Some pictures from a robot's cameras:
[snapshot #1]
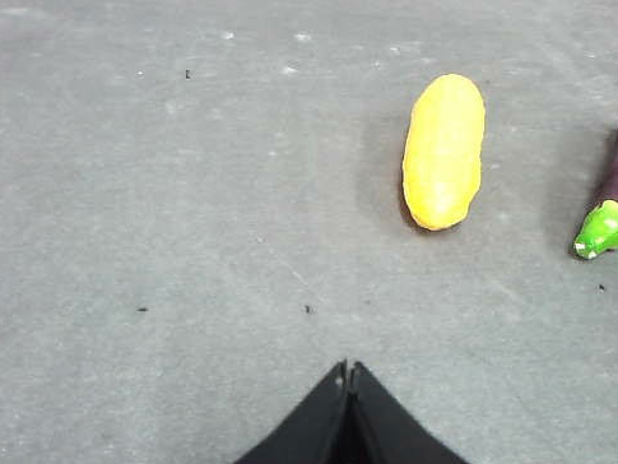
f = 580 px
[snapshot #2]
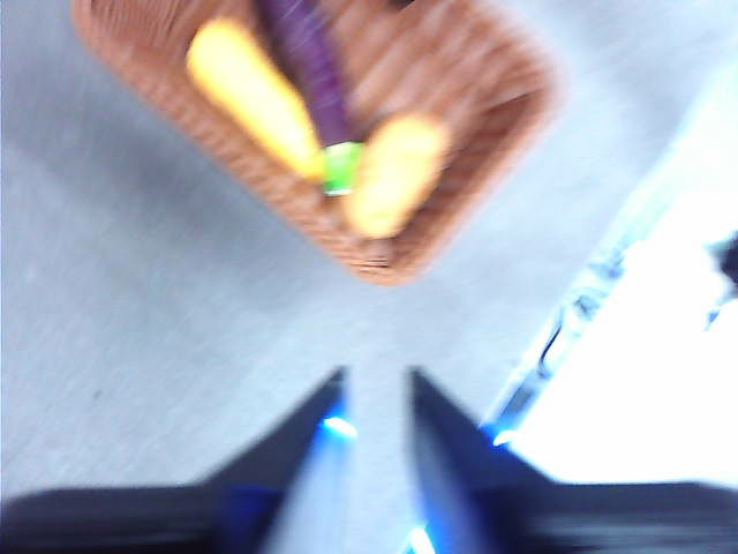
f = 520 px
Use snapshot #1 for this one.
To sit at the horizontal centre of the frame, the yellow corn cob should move left.
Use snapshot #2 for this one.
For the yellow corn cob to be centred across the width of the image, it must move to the right.
